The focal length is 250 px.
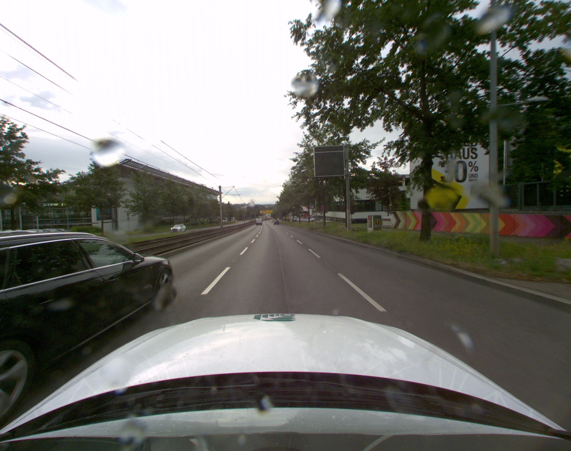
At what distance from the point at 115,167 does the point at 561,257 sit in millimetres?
43643

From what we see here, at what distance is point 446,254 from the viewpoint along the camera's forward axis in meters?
8.59

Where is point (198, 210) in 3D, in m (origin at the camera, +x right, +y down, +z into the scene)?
(-27.23, -4.49, 76.65)

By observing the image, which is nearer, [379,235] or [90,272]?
[90,272]

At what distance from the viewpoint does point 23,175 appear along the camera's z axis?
71.9 ft

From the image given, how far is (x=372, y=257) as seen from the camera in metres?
10.1

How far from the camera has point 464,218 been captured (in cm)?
1662

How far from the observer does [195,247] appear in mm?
13653

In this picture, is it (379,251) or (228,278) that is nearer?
(228,278)

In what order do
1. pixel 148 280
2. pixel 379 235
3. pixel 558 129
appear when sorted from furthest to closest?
1. pixel 379 235
2. pixel 558 129
3. pixel 148 280

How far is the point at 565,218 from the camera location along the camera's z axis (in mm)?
11148

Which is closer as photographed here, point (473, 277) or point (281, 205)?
point (473, 277)

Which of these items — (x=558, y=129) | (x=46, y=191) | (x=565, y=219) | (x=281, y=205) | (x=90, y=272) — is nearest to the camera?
(x=90, y=272)

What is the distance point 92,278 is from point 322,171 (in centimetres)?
1898

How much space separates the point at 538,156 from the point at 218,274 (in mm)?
11411

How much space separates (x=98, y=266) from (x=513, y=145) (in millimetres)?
13341

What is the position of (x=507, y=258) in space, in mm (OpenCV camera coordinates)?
(5550, 805, 6733)

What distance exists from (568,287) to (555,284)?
168 mm

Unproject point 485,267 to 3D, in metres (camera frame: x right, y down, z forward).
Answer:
(5.28, 1.09, 7.10)

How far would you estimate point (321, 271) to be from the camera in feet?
24.7

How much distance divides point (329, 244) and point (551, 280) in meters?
9.96

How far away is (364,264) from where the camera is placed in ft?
28.3

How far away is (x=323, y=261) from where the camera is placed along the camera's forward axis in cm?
924
